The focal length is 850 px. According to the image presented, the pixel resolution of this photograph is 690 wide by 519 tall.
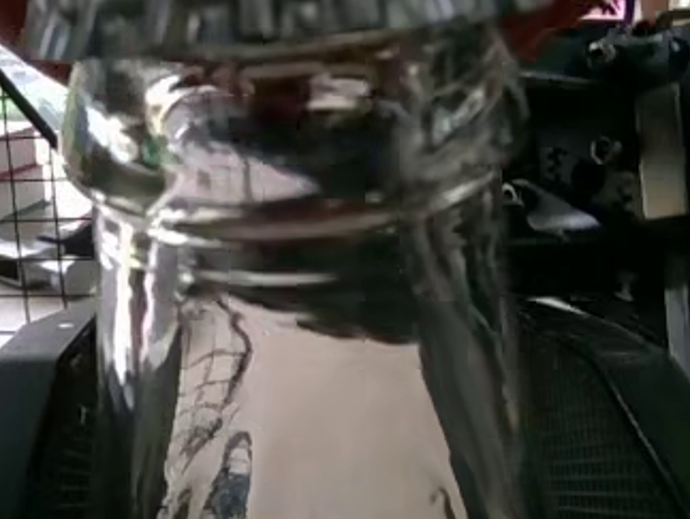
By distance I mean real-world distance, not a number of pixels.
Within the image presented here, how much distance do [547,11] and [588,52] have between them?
2.50 inches

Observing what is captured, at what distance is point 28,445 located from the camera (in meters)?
0.063

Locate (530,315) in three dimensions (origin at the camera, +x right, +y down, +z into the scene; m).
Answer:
(0.020, 0.006, 0.095)

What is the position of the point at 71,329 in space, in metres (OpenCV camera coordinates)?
(-0.025, 0.006, 0.074)

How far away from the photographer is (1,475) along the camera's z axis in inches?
2.39

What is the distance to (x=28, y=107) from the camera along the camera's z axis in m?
0.237

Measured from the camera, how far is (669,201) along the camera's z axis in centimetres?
12.7

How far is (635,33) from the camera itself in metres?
0.135

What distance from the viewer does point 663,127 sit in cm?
12.8

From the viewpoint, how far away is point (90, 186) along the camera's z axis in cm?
6.6

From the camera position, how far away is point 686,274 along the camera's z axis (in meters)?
0.131

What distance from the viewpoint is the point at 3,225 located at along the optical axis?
1.673 feet

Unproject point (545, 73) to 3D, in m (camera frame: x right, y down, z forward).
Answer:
(0.030, -0.028, 0.134)
